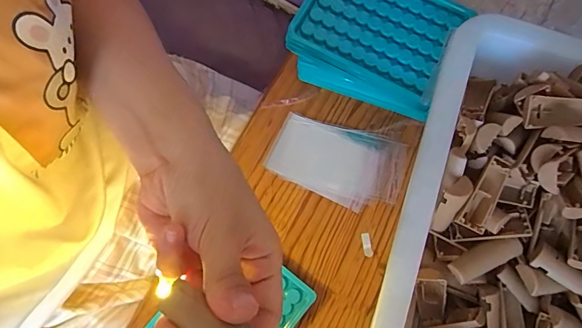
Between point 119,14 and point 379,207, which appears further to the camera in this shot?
point 379,207

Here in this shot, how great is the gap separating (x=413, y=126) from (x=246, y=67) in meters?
0.223

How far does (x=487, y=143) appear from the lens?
260 millimetres

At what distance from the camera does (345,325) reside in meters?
0.351

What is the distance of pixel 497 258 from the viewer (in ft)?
0.893

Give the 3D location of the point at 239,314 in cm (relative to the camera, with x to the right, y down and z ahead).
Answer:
(-2.2, 6.4, 17.1)

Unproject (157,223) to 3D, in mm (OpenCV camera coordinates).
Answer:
(-73, 32, 221)

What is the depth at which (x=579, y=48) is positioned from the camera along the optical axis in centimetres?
27.2

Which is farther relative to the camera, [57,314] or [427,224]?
[57,314]

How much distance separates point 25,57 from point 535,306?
353mm

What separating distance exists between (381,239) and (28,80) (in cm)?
29.3

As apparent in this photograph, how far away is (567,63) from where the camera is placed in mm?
277

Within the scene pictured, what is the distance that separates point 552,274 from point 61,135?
1.084 feet

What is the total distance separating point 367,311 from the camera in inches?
13.87

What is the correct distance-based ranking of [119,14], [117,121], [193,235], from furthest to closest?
[119,14] > [117,121] > [193,235]

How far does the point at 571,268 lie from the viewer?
25.9 centimetres

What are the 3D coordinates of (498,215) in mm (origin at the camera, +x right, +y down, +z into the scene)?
(138, 34, 267)

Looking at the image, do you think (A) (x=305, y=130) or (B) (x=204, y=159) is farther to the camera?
(A) (x=305, y=130)

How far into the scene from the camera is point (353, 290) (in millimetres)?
357

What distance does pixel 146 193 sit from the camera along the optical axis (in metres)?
0.219

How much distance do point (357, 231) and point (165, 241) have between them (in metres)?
0.216

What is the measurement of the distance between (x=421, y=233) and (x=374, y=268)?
0.360 feet

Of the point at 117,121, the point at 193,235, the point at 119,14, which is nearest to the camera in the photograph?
the point at 193,235
